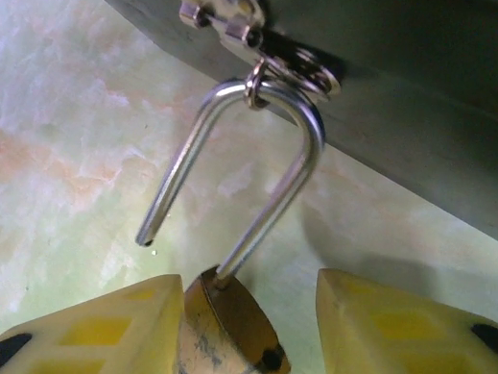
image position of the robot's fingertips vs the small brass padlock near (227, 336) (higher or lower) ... higher
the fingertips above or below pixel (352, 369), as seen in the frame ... above
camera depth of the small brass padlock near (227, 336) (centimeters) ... 8.2
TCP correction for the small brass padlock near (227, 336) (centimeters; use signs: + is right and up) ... (-0.5, -0.1)
